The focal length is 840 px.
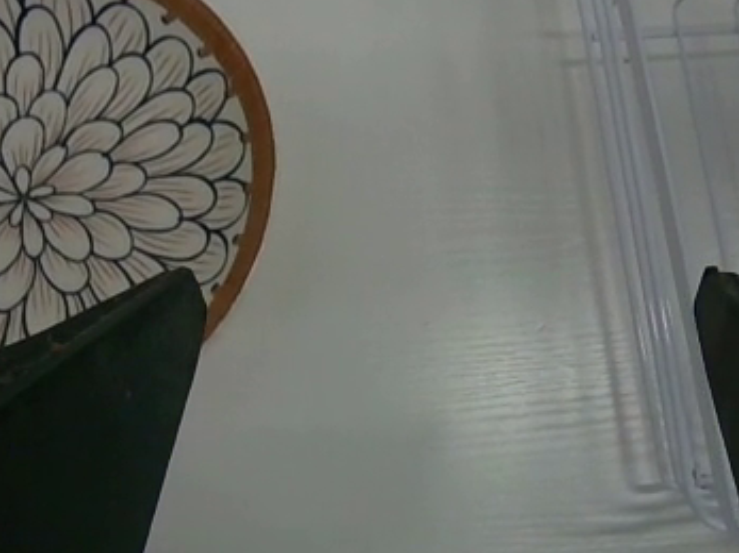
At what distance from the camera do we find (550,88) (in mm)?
373

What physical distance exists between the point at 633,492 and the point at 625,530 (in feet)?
0.05

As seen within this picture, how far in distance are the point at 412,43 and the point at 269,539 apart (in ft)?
0.71

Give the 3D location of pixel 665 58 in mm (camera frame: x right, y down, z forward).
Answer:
(142, -104, 378)

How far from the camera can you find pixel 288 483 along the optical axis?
33.8 cm

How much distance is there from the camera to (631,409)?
0.34 meters

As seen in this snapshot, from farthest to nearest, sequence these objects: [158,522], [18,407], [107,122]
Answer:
1. [107,122]
2. [158,522]
3. [18,407]

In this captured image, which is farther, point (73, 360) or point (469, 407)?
point (469, 407)

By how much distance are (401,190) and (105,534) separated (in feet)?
0.84

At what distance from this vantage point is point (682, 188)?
1.198 ft

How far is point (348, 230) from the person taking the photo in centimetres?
35.8

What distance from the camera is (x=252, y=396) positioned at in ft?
1.13

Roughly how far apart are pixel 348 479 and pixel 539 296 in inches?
4.22

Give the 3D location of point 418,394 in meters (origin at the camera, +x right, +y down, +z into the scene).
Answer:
(0.021, 0.047, 0.345)

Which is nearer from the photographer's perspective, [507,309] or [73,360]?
[73,360]

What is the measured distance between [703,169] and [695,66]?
0.172ft

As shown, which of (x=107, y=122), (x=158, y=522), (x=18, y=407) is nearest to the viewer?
(x=18, y=407)

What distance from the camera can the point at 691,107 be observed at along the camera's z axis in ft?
1.22

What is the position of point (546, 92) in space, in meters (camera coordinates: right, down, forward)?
(0.081, -0.085, 0.373)

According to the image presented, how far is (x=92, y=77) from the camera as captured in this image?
36.1cm

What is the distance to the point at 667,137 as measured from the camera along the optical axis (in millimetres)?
370

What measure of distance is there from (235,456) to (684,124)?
0.799 feet
